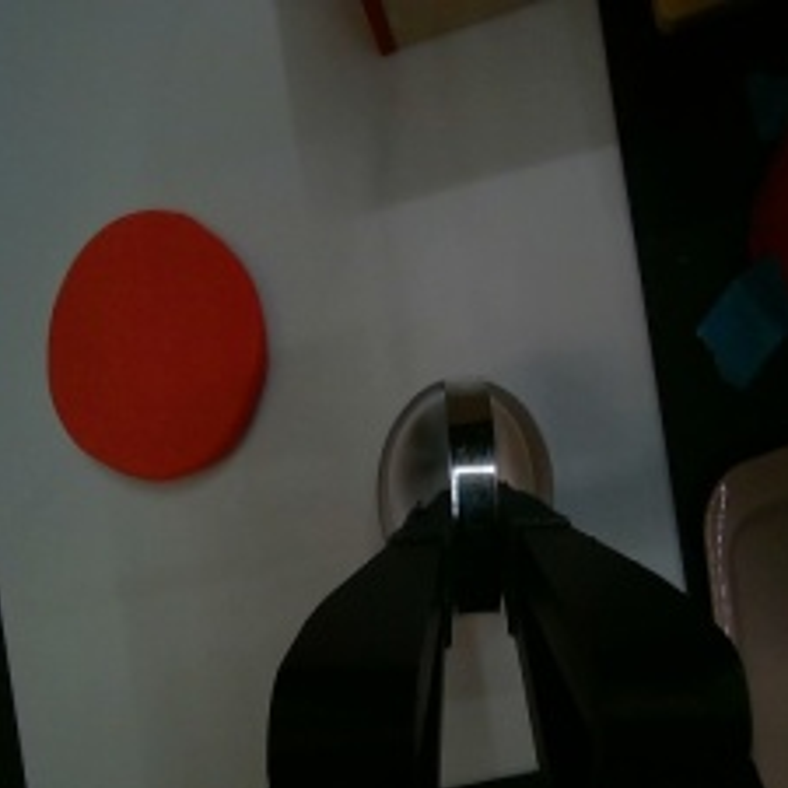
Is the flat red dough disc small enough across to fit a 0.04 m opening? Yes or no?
No
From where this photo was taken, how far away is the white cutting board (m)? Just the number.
0.213
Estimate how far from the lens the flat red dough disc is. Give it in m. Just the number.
0.208
